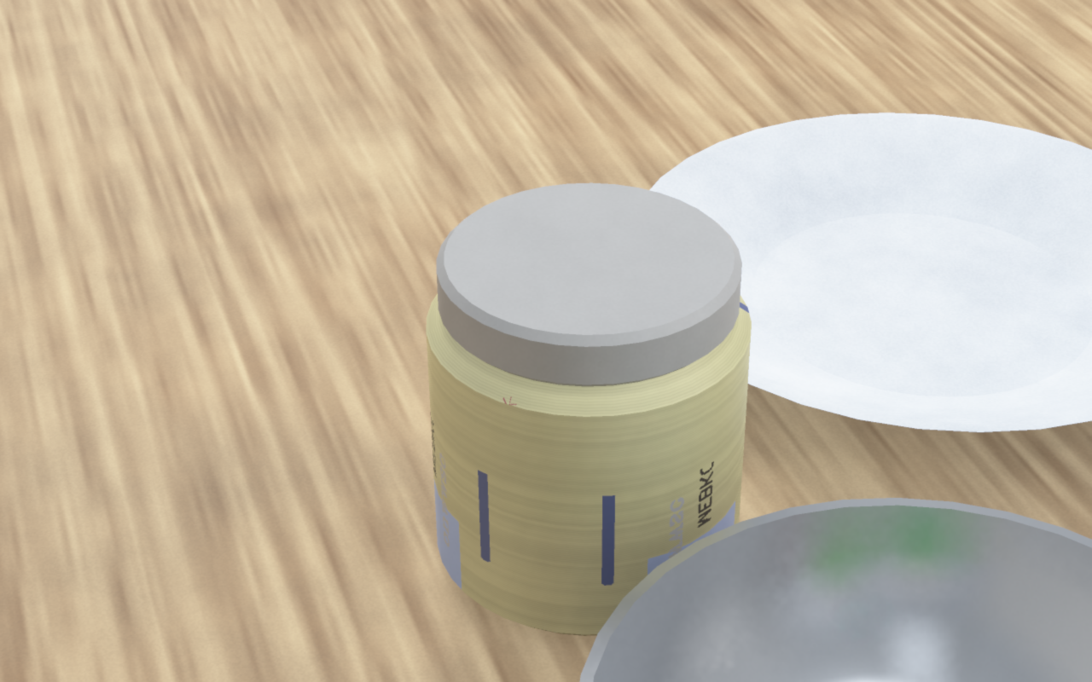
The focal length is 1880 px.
From the lens, the jar at pixel [583, 396] is about 45.0 centimetres away.
In camera coordinates, the spot at [502, 495] has a depth of 47.1 centimetres.
Compared with the spot at [443, 555], the plate at pixel [909, 266] is farther from the lens by 13.1 centimetres.
The distance from the camera to the spot at [828, 549] comes out to 47.1 centimetres.
From the viewpoint of this photo, the spot at [640, 445] is 45.6 centimetres away.
From the lens, the spot at [71, 244] is about 66.6 centimetres away.
The distance of the jar at pixel [583, 396] from the plate at pixel [909, 266] is about 22.7 centimetres.
Looking through the camera, the spot at [776, 576] is about 46.8 centimetres away.
